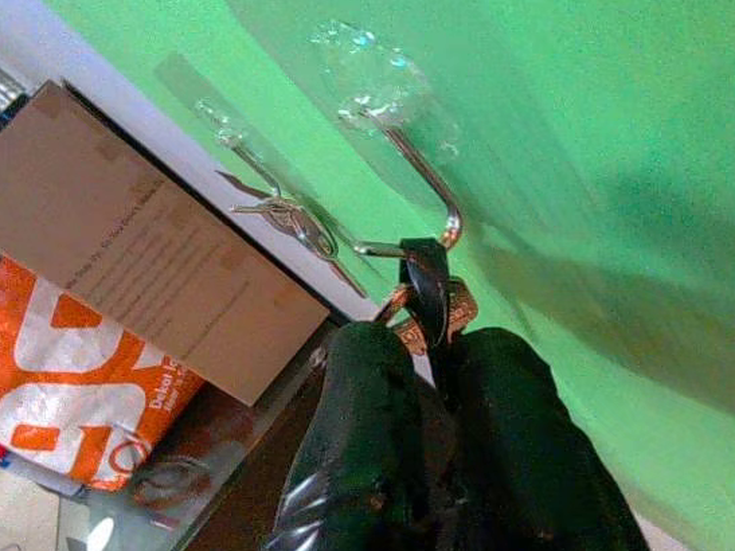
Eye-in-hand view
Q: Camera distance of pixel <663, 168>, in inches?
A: Approximately 2.2 inches.
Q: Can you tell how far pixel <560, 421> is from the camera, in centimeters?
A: Approximately 7.0 centimeters.
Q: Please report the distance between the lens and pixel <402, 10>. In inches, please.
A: Approximately 2.5 inches.
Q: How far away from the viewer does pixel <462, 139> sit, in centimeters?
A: Approximately 7.8 centimeters.
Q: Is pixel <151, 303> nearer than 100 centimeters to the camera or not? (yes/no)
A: Yes.
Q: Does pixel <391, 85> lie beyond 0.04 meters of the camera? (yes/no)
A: Yes.
